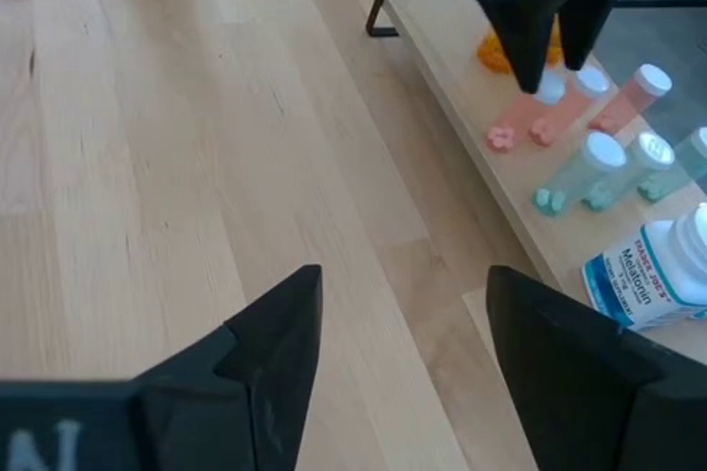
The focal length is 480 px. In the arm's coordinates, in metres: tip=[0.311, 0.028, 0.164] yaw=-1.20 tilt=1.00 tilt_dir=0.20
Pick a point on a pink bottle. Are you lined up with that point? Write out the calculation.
Pink bottle: pixel (591, 83)
Where the gripper would land if it went straight down: (293, 440)
Offset right in the image: about 0.173 m
Offset up in the image: about 0.210 m
Image right, in the arm's axes = (cos(yaw), sin(yaw)) = (cos(-1.20), sin(-1.20)) = (0.362, -0.932)
Image up, in the arm's axes = (-sin(yaw), cos(yaw)) = (0.932, 0.362)
Move = offset right * image right + offset up * image up = 0.173 * (0.362, -0.932) + 0.210 * (0.932, 0.362) = (0.258, -0.085) m
Goal = tip + move = (0.311, 0.028) + (0.258, -0.085) = (0.569, -0.057) m
Length of the move = sqrt(0.258^2 + (-0.085)^2) = 0.272 m
Lined up (within 0.02 m)? 0.272 >= 0.02, so no
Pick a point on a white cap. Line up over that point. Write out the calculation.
White cap: pixel (655, 83)
Where the gripper would land if it went straight down: (293, 440)
Offset right in the image: about 0.235 m
Offset up in the image: about 0.231 m
Image right, in the arm's axes = (cos(yaw), sin(yaw)) = (cos(-1.20), sin(-1.20)) = (0.362, -0.932)
Image up, in the arm's axes = (-sin(yaw), cos(yaw)) = (0.932, 0.362)
Move = offset right * image right + offset up * image up = 0.235 * (0.362, -0.932) + 0.231 * (0.932, 0.362) = (0.300, -0.135) m
Goal = tip + move = (0.311, 0.028) + (0.300, -0.135) = (0.611, -0.107) m
Length of the move = sqrt(0.300^2 + (-0.135)^2) = 0.329 m
Lined up before moving (within 0.02 m)? 0.329 >= 0.02, so no
